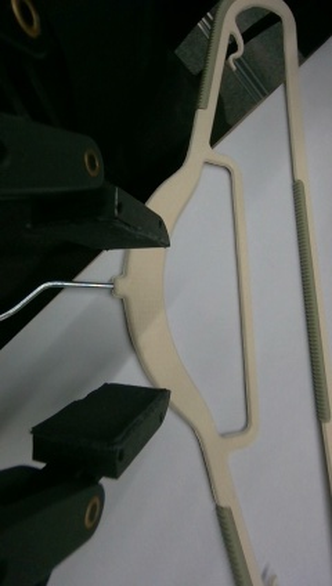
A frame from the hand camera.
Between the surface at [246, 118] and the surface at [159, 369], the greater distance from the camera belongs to the surface at [246, 118].
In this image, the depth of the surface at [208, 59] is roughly 0.174 m.
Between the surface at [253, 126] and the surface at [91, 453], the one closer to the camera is the surface at [91, 453].
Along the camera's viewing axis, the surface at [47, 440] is 0.071 m out.
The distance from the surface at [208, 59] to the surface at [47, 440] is 0.206 m.
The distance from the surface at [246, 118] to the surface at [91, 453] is 0.201 m.
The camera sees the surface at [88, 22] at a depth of 0.149 m.
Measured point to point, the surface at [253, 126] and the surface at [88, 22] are 0.106 m apart.
